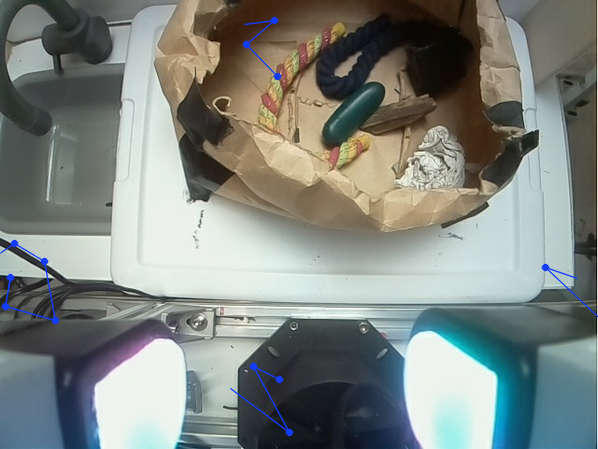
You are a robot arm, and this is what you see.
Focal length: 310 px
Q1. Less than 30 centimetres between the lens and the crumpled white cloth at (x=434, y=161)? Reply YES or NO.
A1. YES.

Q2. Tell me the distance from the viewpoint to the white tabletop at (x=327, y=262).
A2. ~28.3 centimetres.

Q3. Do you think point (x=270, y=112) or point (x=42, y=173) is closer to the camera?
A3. Point (x=270, y=112).

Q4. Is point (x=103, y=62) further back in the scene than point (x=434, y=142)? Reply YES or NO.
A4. YES.

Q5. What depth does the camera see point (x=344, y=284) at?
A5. ~28.1 centimetres.

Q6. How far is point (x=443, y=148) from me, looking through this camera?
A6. ~25.1 centimetres.

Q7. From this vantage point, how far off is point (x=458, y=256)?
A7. ~28.1 centimetres.

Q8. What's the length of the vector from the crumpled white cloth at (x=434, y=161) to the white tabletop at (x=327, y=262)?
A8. ~12.5 centimetres.

